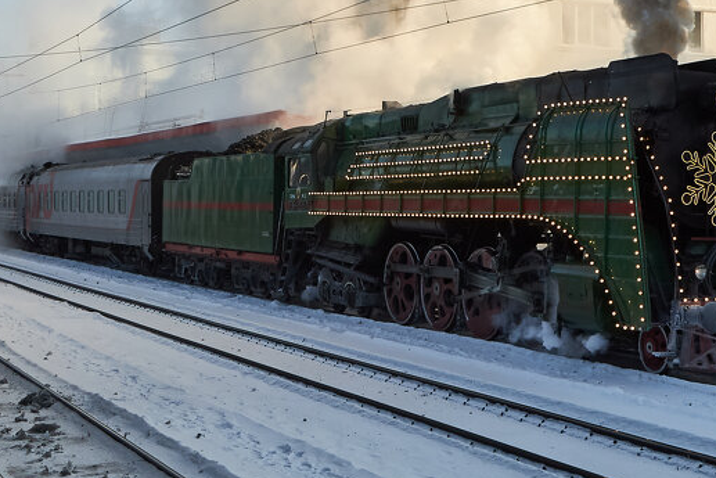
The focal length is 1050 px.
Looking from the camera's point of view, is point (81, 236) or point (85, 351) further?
point (81, 236)

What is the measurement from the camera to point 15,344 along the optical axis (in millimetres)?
13519

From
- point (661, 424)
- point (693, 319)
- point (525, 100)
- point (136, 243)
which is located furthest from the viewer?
point (136, 243)

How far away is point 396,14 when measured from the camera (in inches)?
1056

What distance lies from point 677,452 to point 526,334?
490cm

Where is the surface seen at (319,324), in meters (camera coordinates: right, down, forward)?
(-0.52, 1.19, 15.13)

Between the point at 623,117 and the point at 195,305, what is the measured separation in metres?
9.60

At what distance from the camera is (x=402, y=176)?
13.9 metres

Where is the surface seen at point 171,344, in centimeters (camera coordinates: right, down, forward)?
(-230, 128, 1350)

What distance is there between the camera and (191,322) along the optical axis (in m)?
15.7

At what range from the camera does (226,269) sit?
21208mm

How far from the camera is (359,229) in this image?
50.3ft

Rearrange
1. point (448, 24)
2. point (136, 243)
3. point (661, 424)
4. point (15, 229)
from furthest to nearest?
1. point (15, 229)
2. point (448, 24)
3. point (136, 243)
4. point (661, 424)

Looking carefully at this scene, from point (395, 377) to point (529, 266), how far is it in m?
2.31

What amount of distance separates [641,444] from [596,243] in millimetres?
3288

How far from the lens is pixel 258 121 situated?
25355 millimetres

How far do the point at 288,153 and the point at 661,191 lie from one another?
853 centimetres

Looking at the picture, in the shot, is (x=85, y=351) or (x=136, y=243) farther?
(x=136, y=243)

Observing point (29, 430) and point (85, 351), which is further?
point (85, 351)

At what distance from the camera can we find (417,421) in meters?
8.72

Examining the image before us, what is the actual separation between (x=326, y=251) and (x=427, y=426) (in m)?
8.10

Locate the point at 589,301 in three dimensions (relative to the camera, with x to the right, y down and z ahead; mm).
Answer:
(2425, 647, 10938)

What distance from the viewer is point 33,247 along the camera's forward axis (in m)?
35.3
